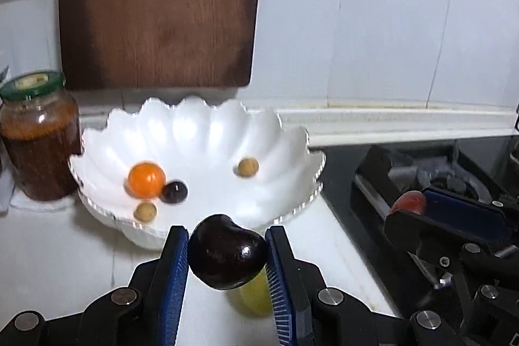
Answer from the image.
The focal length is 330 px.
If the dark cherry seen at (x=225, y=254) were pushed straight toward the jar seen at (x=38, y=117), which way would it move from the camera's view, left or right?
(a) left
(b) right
a
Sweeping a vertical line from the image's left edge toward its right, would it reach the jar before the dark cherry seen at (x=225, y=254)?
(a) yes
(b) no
a
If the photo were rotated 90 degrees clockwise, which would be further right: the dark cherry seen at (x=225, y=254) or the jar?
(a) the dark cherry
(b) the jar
b
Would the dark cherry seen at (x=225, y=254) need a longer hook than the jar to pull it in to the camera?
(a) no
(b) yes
a
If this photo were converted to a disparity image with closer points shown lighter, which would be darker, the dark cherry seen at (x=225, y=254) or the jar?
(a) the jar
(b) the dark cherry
a
